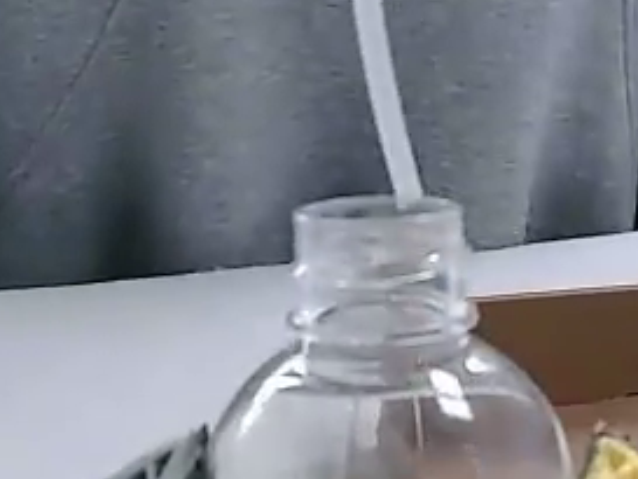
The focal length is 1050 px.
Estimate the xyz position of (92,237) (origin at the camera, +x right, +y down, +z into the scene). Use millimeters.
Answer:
(-125, -1, 583)

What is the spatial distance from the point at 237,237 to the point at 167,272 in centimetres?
4.8

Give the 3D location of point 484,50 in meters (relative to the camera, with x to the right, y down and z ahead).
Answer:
(0.079, -0.090, 0.501)

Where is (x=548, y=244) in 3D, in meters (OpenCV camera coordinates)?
(0.120, 0.002, 0.551)

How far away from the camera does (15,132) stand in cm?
55.2

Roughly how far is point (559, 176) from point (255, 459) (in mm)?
449

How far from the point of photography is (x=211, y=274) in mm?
541

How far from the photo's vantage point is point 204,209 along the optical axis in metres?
0.557

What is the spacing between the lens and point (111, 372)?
46.9cm

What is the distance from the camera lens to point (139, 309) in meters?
0.515

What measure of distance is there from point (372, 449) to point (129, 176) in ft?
1.532

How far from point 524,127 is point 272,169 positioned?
0.429 ft

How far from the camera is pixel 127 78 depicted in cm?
53.0

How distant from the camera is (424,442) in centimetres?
10.9

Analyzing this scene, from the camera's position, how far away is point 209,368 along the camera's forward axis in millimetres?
469

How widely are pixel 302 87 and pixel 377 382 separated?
0.432 meters

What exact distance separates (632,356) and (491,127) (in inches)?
5.54

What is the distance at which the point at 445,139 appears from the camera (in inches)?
20.20
